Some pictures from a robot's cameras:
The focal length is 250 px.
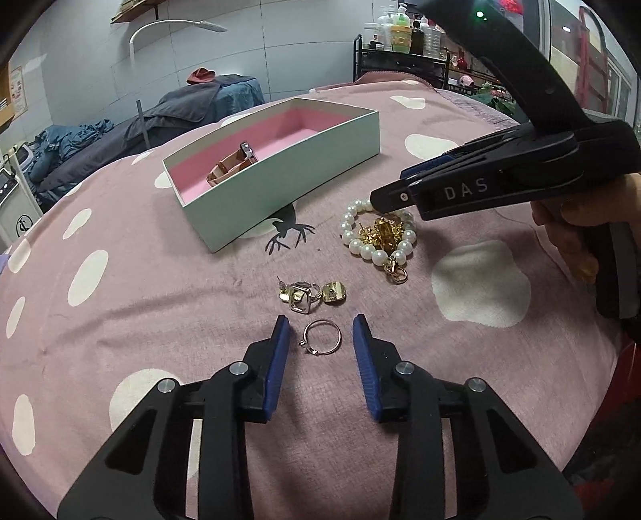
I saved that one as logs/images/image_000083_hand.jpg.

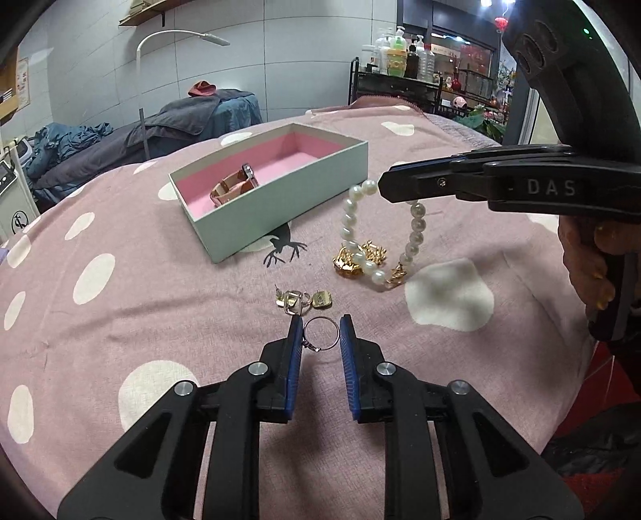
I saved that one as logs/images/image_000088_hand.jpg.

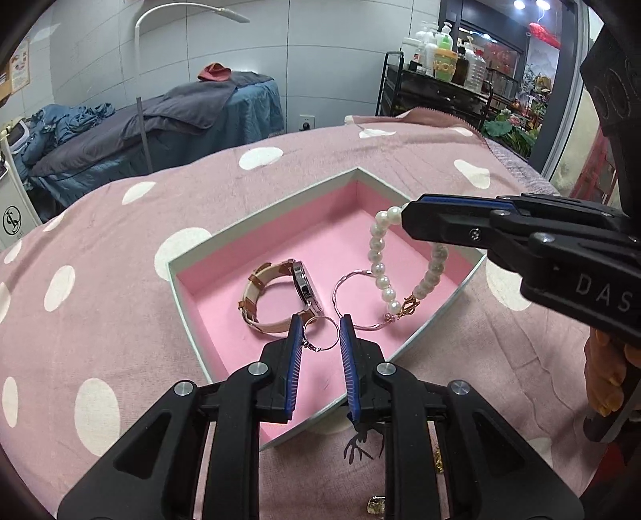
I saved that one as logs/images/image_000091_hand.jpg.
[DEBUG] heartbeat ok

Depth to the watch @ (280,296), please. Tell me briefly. I'd estimate 0.200 metres.
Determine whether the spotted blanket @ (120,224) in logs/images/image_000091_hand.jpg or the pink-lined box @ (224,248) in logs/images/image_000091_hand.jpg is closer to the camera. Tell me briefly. Pretty sure it's the pink-lined box.
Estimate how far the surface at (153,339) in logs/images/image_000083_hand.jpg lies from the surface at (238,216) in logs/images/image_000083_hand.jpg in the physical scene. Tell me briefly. roughly 0.107 metres
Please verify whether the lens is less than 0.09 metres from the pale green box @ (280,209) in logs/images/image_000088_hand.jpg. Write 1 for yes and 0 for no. 0
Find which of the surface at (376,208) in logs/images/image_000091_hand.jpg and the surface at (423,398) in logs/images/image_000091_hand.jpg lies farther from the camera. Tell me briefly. Looks like the surface at (376,208) in logs/images/image_000091_hand.jpg.
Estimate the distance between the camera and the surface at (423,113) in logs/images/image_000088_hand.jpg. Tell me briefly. The surface at (423,113) in logs/images/image_000088_hand.jpg sits about 0.536 metres away.
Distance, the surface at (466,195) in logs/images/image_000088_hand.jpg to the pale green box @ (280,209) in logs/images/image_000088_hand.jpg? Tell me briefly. About 0.161 metres, straight-line.
